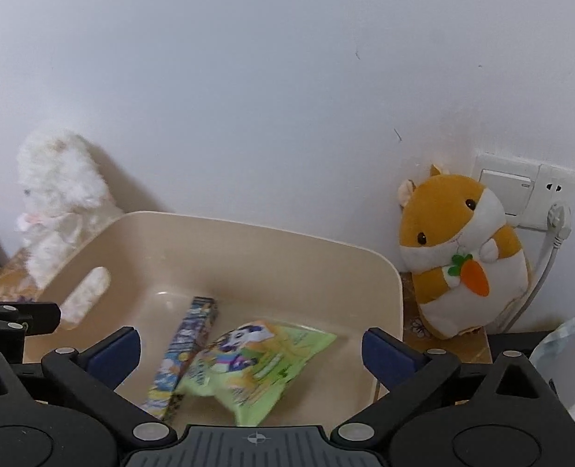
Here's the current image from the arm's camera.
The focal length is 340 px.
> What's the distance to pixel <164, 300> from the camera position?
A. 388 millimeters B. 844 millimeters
A
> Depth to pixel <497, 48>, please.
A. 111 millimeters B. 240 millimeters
B
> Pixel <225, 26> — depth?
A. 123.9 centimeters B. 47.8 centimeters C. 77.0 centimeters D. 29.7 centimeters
D
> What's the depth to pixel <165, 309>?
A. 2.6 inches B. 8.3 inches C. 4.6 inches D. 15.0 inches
D
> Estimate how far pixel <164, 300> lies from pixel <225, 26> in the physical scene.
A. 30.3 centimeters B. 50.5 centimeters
A
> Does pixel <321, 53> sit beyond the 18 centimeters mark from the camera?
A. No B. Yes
B
